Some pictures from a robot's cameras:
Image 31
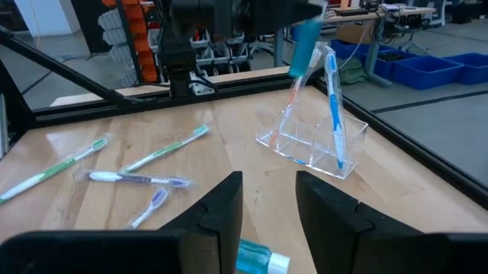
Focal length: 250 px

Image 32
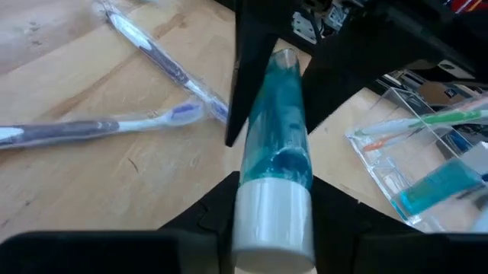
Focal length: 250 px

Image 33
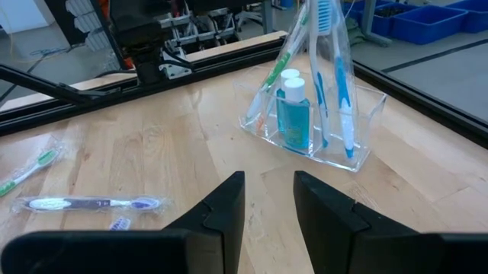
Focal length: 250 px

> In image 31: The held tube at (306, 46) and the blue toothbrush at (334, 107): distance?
about 12 cm
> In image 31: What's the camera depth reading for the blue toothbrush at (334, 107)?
about 38 cm
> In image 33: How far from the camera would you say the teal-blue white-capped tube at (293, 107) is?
about 28 cm
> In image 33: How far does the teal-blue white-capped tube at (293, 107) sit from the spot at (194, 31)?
about 193 cm
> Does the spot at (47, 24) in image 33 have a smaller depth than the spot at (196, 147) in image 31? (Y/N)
N
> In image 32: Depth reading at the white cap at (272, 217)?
about 7 cm
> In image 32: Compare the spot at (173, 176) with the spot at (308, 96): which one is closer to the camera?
the spot at (308, 96)
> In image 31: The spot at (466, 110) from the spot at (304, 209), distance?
about 294 cm
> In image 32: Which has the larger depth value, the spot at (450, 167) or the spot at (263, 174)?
the spot at (450, 167)
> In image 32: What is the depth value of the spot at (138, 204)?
about 14 cm
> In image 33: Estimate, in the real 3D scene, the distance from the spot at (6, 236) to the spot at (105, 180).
about 11 cm
